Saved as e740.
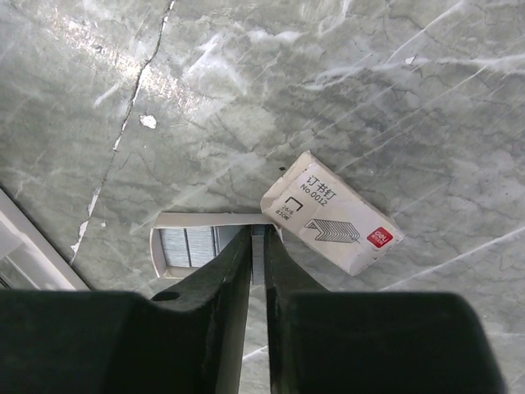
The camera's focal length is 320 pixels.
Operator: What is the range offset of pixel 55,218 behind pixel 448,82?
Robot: About 3.8 centimetres.
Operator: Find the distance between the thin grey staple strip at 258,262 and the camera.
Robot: About 14.8 centimetres.
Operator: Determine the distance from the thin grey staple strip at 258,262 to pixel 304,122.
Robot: About 6.6 centimetres.
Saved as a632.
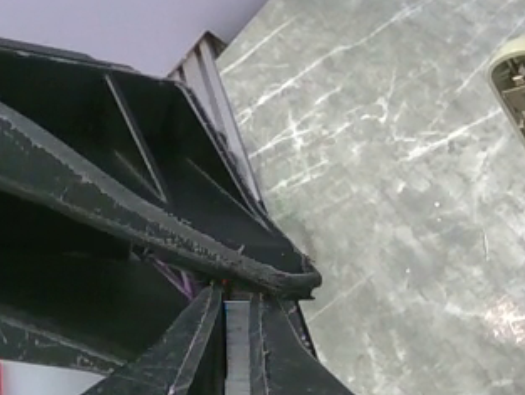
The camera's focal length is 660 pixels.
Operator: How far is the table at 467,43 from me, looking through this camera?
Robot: About 44.5 centimetres.
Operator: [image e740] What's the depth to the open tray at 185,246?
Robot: About 15.5 centimetres.
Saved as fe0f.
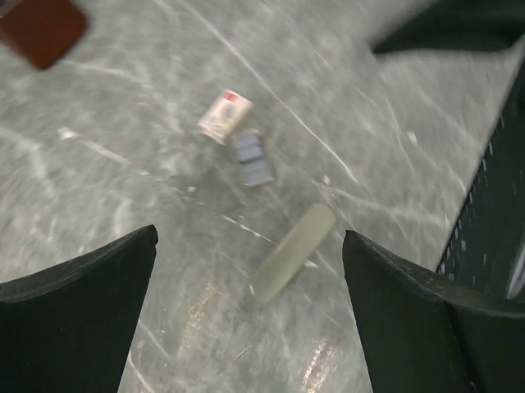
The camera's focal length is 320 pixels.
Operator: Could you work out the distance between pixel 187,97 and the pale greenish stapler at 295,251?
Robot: About 21.5 centimetres.
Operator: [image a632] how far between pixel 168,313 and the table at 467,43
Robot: About 34.3 centimetres.
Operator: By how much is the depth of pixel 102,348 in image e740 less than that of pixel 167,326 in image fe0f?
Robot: 27.2 centimetres.
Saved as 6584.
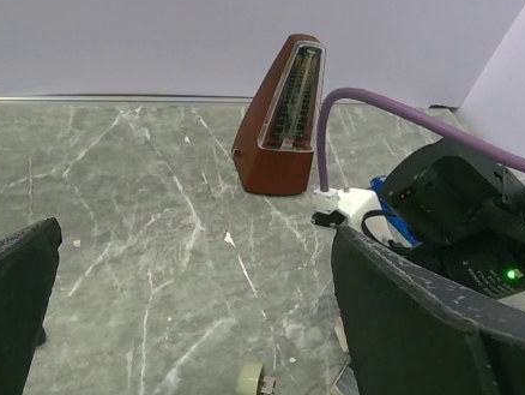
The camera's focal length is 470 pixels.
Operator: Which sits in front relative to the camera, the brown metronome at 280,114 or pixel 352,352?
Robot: Pixel 352,352.
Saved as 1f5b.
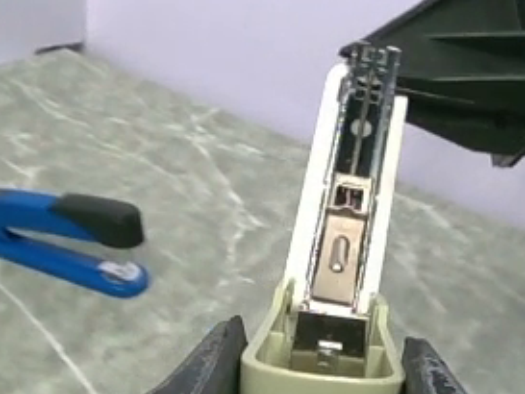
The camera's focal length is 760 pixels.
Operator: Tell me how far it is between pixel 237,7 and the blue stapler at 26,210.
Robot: About 40.9 centimetres.
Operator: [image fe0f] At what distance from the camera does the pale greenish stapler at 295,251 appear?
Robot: About 29.1 centimetres.
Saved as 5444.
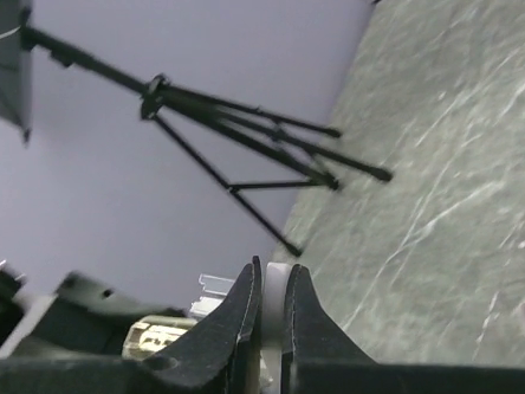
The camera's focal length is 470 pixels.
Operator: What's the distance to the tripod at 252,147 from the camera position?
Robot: About 66.4 centimetres.
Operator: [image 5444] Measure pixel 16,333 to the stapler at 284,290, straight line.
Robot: About 29.5 centimetres.
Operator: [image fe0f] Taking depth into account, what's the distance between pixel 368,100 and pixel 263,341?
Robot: About 27.8 centimetres.
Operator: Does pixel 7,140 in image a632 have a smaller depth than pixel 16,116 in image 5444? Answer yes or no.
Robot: Yes.
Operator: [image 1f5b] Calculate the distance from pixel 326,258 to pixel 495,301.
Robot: About 48.9 centimetres.
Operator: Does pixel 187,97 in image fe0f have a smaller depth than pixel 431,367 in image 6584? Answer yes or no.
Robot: No.
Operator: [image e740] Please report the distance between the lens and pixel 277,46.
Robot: About 11.9 centimetres.
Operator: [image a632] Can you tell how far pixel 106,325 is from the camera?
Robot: About 16.0 centimetres.
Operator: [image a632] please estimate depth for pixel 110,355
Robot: About 15.2 centimetres.
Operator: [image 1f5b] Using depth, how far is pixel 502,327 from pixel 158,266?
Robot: About 27.3 centimetres.
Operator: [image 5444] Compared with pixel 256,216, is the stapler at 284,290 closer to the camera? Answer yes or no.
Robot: Yes.
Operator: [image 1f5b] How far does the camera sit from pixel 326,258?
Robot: About 16.0 centimetres.
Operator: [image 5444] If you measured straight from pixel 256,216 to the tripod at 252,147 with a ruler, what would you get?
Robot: About 10.7 centimetres.
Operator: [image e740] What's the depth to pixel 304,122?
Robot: About 13.1 centimetres.
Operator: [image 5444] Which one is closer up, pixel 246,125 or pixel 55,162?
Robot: Pixel 246,125.
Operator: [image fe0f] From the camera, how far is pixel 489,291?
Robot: About 30.0 centimetres.
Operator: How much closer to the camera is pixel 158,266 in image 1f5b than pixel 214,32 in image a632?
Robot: 14.8 centimetres.
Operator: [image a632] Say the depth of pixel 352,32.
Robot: About 54.7 centimetres.
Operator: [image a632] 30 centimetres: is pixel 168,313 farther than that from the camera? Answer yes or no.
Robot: No.
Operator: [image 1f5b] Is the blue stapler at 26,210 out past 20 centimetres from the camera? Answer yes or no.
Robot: Yes.
